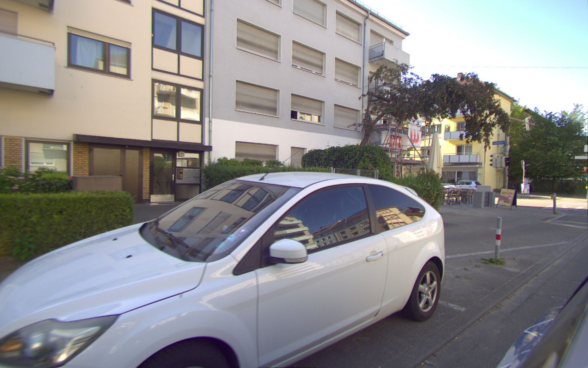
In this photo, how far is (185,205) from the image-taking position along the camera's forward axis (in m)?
2.90

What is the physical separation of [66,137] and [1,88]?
6.82ft

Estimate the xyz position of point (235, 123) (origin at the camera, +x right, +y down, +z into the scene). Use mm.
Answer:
(-2571, -2592, 14482)

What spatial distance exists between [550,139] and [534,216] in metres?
29.8

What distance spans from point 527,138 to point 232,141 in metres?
41.4

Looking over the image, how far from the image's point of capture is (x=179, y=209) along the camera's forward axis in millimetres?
2875

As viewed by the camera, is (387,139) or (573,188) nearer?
(387,139)

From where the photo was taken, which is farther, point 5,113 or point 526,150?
point 526,150

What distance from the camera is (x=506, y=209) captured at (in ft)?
48.7

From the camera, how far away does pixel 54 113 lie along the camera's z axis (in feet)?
33.7

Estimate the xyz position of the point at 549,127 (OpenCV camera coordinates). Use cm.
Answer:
(3086, -607, 3614)

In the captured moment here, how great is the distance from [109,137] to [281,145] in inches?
322

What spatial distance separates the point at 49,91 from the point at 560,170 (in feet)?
147

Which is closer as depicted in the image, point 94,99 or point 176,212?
point 176,212

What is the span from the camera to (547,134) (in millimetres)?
36295

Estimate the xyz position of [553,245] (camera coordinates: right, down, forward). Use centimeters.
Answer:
(602, 144, 696)

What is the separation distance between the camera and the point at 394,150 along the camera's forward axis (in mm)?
22782

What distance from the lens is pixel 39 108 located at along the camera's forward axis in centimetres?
999

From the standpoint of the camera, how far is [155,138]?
40.6 feet

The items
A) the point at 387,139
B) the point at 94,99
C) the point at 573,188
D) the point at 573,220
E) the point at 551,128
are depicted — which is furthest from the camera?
the point at 551,128

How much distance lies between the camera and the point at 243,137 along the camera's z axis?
48.4 ft

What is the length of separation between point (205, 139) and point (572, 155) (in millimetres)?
41576

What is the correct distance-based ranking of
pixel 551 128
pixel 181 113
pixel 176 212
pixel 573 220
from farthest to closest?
1. pixel 551 128
2. pixel 181 113
3. pixel 573 220
4. pixel 176 212
